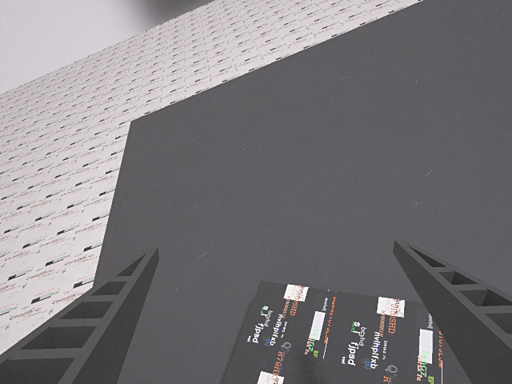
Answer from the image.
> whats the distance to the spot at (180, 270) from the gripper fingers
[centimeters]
Close to 21.8 centimeters.
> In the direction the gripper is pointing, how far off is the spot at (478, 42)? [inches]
It's 13.5 inches.
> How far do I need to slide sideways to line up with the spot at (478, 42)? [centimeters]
Approximately 26.6 centimeters to the right.
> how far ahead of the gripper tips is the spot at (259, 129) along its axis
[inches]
The spot at (259, 129): 13.3 inches.
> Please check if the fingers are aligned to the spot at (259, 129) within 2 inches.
Yes
